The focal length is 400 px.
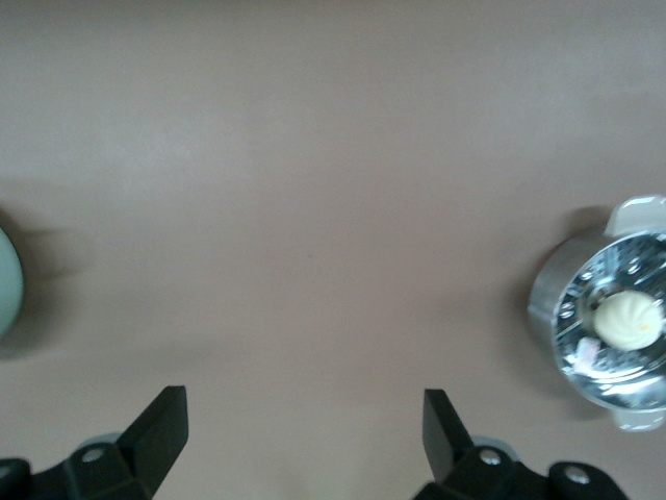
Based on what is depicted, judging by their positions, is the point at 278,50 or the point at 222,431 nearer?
the point at 278,50

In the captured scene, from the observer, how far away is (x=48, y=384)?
2.097 feet

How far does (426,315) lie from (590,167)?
295mm

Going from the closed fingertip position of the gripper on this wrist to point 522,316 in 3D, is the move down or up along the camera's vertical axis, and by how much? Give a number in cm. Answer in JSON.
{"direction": "down", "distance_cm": 3.3}

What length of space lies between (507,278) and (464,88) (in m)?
0.264

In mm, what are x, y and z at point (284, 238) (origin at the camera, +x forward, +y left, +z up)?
(569, 72, 19)

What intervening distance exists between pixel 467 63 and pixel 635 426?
1.799ft

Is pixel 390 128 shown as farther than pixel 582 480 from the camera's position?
Yes

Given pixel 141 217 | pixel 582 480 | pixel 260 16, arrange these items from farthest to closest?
pixel 141 217 → pixel 260 16 → pixel 582 480

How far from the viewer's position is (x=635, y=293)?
527 mm

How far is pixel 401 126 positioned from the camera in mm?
530

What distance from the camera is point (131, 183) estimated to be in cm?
56.5

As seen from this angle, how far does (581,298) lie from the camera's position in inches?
22.00

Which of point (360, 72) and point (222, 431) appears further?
point (222, 431)

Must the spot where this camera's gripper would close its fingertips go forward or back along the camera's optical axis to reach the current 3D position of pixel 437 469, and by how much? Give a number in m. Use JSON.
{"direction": "back", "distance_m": 0.034}

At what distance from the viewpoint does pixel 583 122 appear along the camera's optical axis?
1.697ft

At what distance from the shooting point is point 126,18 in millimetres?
521

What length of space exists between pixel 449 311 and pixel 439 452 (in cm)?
47.1

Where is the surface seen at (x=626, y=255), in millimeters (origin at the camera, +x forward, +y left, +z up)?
(538, -393, -6)

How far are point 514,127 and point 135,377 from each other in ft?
2.178

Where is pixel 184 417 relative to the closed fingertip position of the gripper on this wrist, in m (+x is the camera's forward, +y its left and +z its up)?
(-0.005, 0.049, -0.006)

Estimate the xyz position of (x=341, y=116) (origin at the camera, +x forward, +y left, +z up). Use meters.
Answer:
(0.532, -0.008, 0.179)

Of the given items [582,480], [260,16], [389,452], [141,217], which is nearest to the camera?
[582,480]

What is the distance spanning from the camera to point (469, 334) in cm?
58.5

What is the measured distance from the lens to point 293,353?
1.986ft

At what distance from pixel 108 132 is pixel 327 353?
0.440m

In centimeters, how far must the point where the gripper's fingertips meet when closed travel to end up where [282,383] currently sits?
48.0
